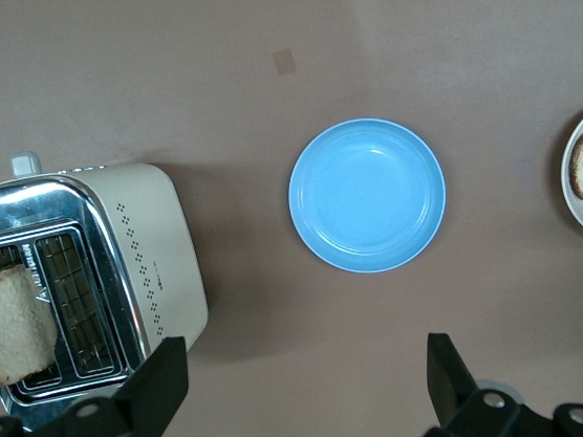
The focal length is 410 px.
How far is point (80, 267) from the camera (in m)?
0.392
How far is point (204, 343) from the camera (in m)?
0.572
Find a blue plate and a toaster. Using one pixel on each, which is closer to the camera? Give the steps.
Blue plate: at (368, 191), depth ≈ 53.2 cm
Toaster: at (100, 235), depth ≈ 36.6 cm
Compare the depths: 36.6 < 53.2
Answer: toaster
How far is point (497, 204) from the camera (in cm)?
53.9
